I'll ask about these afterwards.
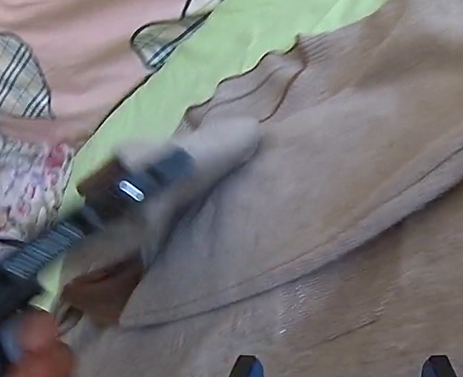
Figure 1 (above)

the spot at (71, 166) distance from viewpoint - 0.790 m.
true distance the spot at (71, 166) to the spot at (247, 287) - 0.629 m.
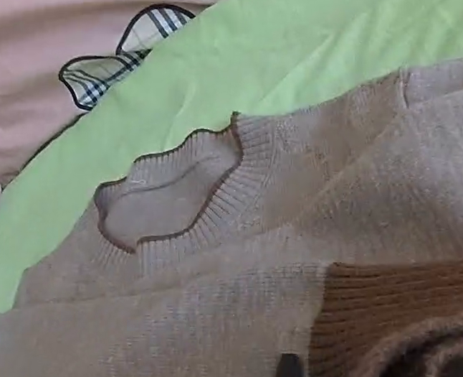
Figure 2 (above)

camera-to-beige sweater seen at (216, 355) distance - 0.149 m.
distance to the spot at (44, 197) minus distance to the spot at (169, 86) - 0.084 m.
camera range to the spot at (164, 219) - 0.284 m.
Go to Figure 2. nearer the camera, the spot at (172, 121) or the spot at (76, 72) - The spot at (172, 121).
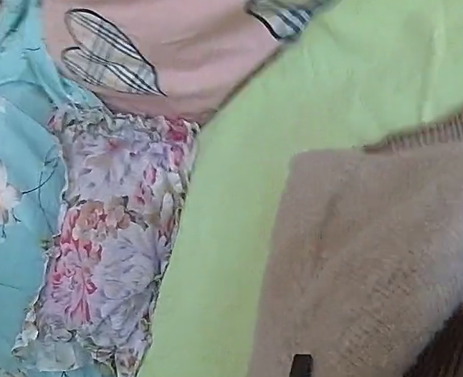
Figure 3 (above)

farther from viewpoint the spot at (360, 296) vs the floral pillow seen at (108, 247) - The floral pillow seen at (108, 247).
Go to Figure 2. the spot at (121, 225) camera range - 0.305 m.
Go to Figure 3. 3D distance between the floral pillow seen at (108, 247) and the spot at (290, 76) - 0.400 m.
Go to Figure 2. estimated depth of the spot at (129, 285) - 0.259 m.
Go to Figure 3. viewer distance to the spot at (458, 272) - 0.095 m.
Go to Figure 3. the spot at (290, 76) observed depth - 0.428 m.
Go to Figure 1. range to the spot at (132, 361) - 0.312 m.
